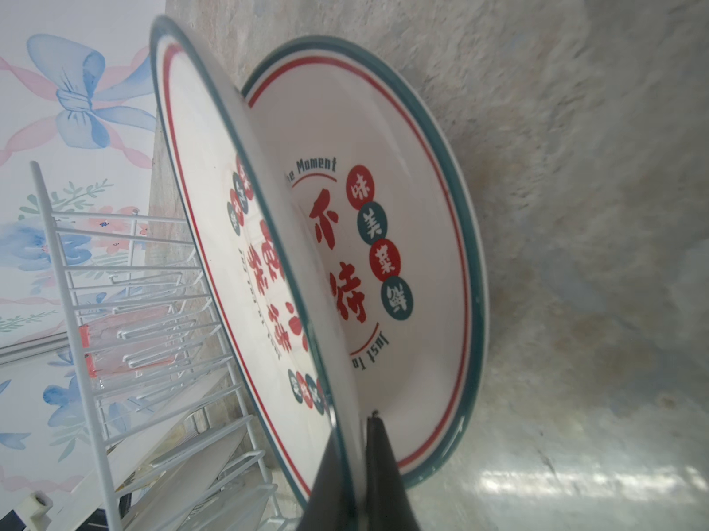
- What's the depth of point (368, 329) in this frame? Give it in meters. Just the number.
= 0.142
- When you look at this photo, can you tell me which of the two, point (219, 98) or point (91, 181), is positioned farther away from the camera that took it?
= point (91, 181)
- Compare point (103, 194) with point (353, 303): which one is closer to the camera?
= point (353, 303)
